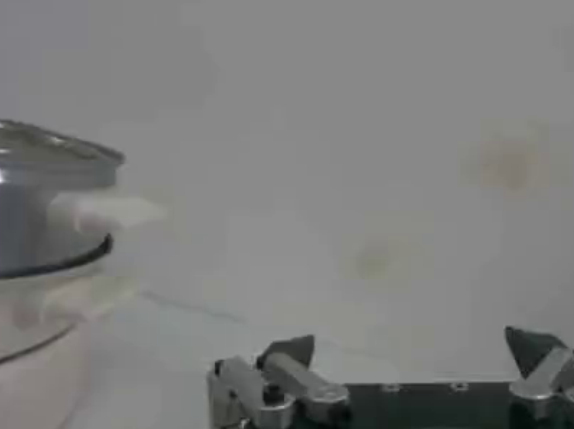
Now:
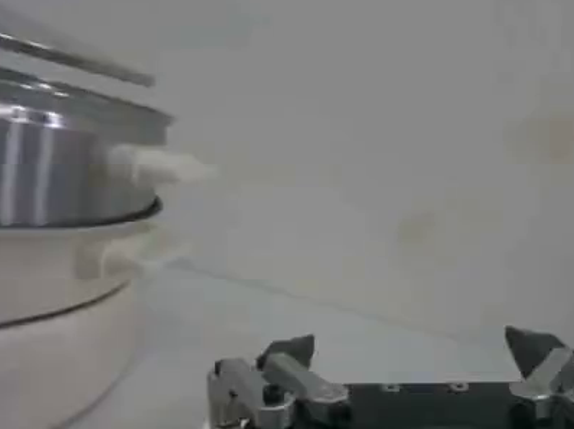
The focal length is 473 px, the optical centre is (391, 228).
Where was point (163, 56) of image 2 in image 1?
[125, 90]
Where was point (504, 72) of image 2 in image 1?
[458, 107]
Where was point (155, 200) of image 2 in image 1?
[105, 240]
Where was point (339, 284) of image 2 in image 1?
[301, 313]
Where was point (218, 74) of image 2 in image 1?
[180, 107]
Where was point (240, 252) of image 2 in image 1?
[202, 283]
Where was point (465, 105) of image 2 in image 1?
[422, 138]
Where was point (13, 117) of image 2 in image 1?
out of view
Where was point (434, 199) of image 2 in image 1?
[394, 229]
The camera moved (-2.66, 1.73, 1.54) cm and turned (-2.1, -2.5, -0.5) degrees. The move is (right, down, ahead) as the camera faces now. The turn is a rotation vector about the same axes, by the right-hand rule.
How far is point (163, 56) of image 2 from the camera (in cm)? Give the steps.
Same point in image 1: (125, 90)
Lens distortion: small
Corrected for the turn = (125, 90) rotated by (2.1, 2.5, 0.5) degrees = (150, 72)
Disparity in y = 72 - 56 = 16 px
Pixels from centre = 72 - 228 = -156 px
Depth = (focal length × move down - pixels from centre × move ahead) / disparity = (473 × 1.73 - (-156) × 1.54) / 16 = (818.29 - (-240.24)) / 16 = 1058.53 / 16 = 66.2 cm
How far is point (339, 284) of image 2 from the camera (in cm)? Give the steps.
Same point in image 1: (301, 313)
Lens distortion: small
Corrected for the turn = (301, 313) rotated by (2.1, 2.5, 0.5) degrees = (322, 294)
Disparity in x = 322 - 339 = -17 px
Pixels from centre = 322 - 391 = -69 px
Depth = (focal length × move right - pixels from centre × move ahead) / disparity = (473 × (-2.66) - (-69) × 1.54) / (-17) = (-1258.18 - (-106.26)) / (-17) = -1151.92 / (-17) = 67.8 cm
